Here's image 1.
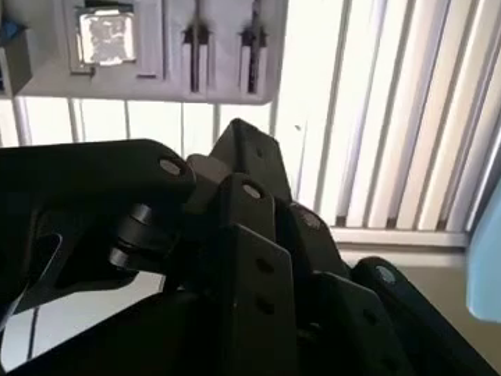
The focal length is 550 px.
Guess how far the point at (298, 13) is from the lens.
345mm

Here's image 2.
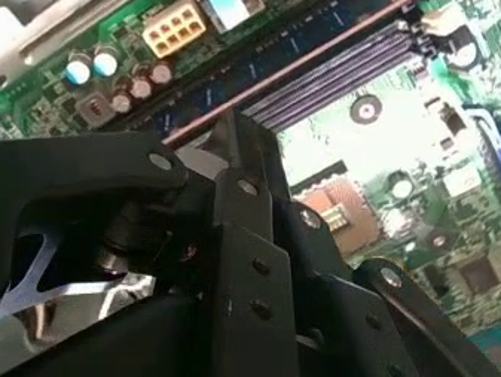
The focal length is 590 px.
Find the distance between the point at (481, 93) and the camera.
219mm

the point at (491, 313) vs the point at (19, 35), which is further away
The point at (491, 313)

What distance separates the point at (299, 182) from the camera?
234mm

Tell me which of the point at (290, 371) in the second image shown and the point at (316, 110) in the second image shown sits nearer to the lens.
The point at (290, 371) in the second image shown

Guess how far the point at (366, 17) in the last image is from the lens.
164mm

